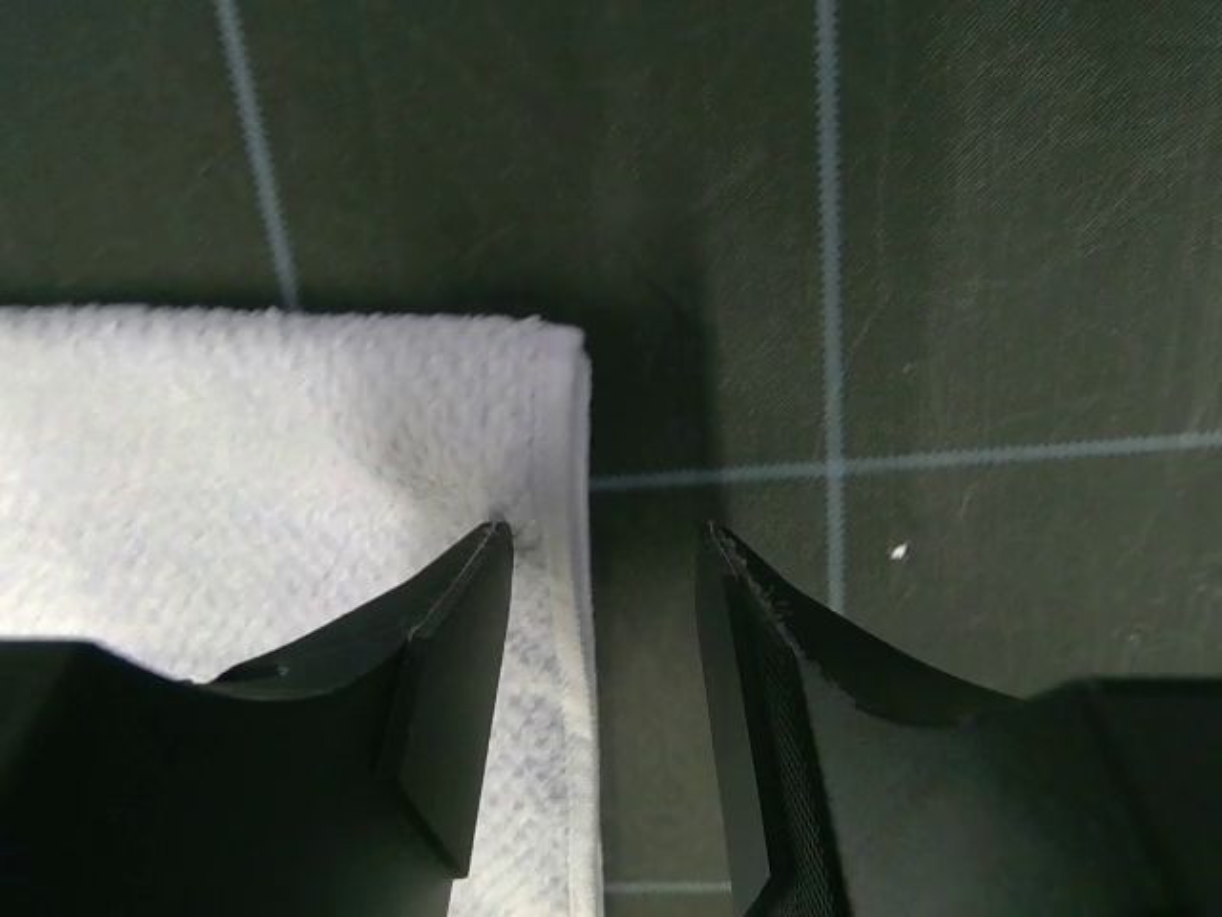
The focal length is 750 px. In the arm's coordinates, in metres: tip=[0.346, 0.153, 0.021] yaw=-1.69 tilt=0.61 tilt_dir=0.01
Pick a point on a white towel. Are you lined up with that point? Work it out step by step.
White towel: at (222, 478)
Going straight down, the gripper lands at: (602, 540)
Offset right in the image ≈ -0.079 m
Offset up in the image ≈ 0.011 m
Image right, in the arm's axes = (cos(yaw), sin(yaw)) = (cos(-1.69), sin(-1.69)) = (-0.119, -0.993)
Image up, in the arm's axes = (-sin(yaw), cos(yaw)) = (0.993, -0.119)
Move = offset right × image right + offset up × image up = -0.079 × (-0.119, -0.993) + 0.011 × (0.993, -0.119) = (0.020, 0.077) m
Goal = tip + move = (0.346, 0.153) + (0.020, 0.077) = (0.366, 0.230) m
Length of the move = √(0.020² + 0.077²) = 0.080 m
Lined up (within 0.02 m)? 0.080 ≥ 0.02, so no
